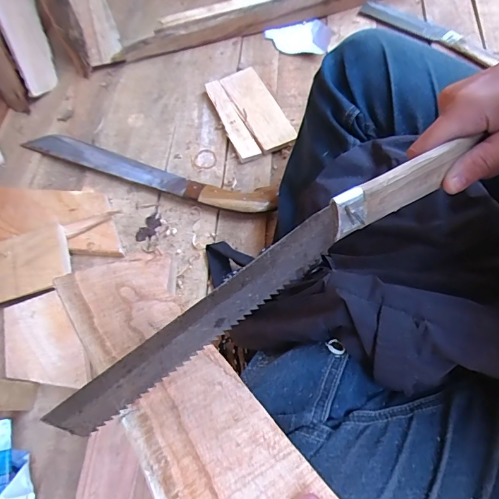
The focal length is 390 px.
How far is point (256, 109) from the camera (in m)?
0.636
